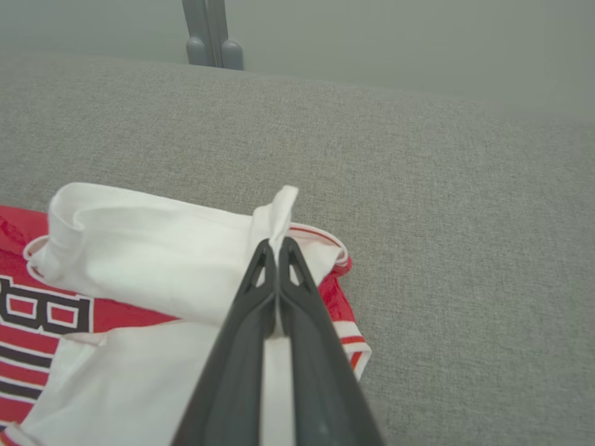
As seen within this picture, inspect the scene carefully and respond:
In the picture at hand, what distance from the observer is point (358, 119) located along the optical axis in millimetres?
278

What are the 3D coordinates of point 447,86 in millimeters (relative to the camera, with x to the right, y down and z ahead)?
(272, -250, 582)

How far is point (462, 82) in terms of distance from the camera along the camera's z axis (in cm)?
57.3

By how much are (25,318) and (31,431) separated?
59 mm

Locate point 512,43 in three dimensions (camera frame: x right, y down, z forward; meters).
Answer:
(0.342, -0.287, 0.508)

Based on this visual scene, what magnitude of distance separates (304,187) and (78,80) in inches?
9.99

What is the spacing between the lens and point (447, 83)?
1.896 feet

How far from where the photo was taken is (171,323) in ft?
0.52

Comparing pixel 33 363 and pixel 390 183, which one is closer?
pixel 33 363

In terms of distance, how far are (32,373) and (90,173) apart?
0.14 metres

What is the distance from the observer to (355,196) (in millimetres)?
227

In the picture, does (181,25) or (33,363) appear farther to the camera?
(181,25)

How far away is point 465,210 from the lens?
0.767 ft

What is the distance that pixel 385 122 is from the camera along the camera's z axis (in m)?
0.28

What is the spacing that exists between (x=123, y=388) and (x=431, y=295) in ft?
0.58

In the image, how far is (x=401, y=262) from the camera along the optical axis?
0.669 ft

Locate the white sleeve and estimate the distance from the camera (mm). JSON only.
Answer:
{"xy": [148, 247], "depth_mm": 131}

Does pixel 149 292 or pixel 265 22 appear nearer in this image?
pixel 149 292
